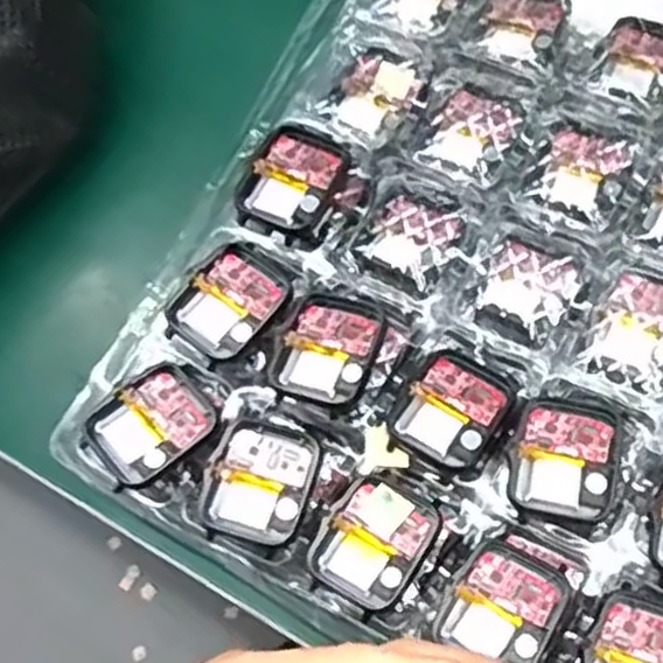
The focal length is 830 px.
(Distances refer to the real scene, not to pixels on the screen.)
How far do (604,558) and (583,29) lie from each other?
0.227 meters

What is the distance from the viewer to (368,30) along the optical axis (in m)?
0.377

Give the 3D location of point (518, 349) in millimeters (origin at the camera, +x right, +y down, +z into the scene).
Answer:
(72, 7, 311)

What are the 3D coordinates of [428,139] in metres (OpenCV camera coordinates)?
(0.042, -0.079, 0.356)

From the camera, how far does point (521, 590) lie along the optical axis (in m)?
0.269

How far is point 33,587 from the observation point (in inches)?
45.10

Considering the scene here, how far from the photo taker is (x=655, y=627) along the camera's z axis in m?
0.253

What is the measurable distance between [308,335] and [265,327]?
0.68 inches

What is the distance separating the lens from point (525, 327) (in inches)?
12.38

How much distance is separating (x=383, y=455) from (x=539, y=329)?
0.254 feet

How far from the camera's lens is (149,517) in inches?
12.81

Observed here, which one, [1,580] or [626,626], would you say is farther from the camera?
[1,580]

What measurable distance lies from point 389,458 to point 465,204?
0.110 m

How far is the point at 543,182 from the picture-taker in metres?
0.337

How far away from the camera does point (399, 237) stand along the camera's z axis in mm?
339

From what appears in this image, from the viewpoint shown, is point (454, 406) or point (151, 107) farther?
point (151, 107)

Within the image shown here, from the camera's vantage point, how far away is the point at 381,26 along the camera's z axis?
1.238ft

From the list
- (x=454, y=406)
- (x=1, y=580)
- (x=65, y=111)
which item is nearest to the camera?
(x=454, y=406)

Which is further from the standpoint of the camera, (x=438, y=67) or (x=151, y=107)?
(x=151, y=107)

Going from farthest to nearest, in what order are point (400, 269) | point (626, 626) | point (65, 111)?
point (65, 111) > point (400, 269) > point (626, 626)

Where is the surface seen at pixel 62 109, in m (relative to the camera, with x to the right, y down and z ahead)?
(-0.117, -0.098, 0.411)

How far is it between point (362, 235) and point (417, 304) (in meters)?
0.039
